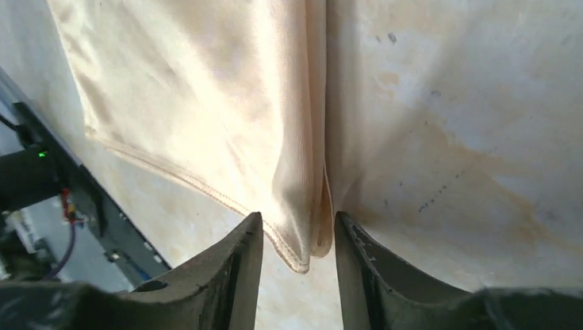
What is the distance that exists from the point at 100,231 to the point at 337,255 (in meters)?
0.375

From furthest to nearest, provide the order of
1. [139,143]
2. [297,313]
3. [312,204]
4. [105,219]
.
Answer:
[105,219] > [139,143] > [297,313] > [312,204]

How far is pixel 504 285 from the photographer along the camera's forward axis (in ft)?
0.366

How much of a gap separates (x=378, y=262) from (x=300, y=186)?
0.059m

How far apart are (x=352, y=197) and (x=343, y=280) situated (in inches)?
1.46

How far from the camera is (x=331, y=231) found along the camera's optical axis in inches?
6.14

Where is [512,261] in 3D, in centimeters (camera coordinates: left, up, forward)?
(-7.2, -3.1, 10.7)

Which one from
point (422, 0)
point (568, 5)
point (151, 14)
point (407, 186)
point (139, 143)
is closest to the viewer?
point (568, 5)

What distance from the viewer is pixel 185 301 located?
2.15 inches

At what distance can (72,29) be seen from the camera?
0.854 feet

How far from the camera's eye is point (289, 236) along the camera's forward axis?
160 mm

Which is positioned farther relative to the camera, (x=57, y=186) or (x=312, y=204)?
(x=57, y=186)

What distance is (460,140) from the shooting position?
0.104 meters

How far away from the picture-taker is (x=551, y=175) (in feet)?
0.298

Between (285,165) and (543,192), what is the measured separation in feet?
0.298

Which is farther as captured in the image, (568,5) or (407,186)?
(407,186)

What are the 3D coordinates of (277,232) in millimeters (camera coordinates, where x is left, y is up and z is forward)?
(7, -33, 170)

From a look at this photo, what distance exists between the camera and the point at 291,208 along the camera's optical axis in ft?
0.489

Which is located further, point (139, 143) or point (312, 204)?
point (139, 143)

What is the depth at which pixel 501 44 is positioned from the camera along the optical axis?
88 mm

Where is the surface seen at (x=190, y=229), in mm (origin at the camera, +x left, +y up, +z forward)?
(76, -49, 263)

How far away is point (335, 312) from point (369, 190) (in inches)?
3.29

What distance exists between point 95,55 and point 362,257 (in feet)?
0.821
